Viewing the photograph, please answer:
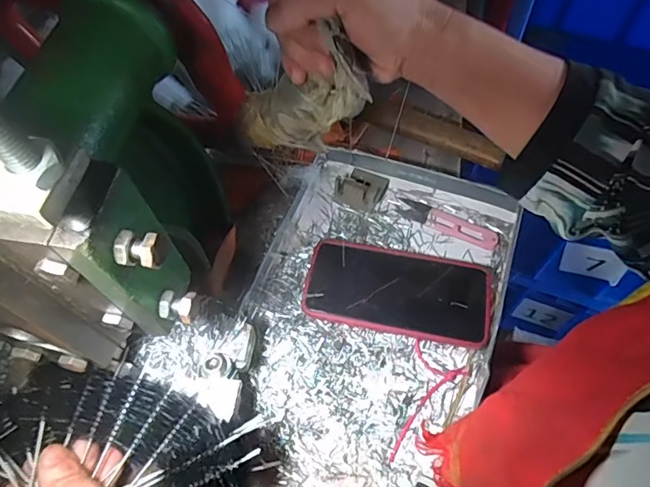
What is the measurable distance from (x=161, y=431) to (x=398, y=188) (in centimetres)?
31.5

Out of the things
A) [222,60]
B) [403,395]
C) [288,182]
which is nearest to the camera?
[222,60]

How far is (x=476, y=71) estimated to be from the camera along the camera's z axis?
289mm

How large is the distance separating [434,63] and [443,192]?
0.697ft

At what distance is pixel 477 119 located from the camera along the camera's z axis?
32.8cm

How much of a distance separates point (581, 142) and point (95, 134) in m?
0.281

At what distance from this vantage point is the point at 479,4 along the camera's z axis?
41.63 inches

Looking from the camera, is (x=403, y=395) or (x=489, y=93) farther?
(x=403, y=395)

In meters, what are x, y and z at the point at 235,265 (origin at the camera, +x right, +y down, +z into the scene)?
(-0.081, 0.020, 0.436)

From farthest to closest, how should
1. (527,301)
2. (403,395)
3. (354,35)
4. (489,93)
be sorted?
(527,301) → (403,395) → (489,93) → (354,35)

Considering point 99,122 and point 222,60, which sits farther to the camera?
point 222,60

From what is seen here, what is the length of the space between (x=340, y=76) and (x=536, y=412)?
214mm

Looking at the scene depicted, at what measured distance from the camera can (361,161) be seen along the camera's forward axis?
49.4 cm

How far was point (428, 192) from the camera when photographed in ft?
1.611

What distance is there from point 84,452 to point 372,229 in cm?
30.1

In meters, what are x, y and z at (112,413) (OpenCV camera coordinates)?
(-0.134, 0.107, 0.304)

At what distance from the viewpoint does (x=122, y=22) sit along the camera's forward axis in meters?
0.261

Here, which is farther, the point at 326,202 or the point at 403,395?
the point at 326,202

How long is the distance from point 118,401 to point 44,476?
0.188 feet

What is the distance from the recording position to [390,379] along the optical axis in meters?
0.403

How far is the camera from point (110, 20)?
0.259 m

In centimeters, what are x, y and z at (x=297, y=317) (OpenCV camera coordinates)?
(-2.4, 6.4, 41.8)

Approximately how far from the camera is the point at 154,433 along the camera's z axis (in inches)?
12.21
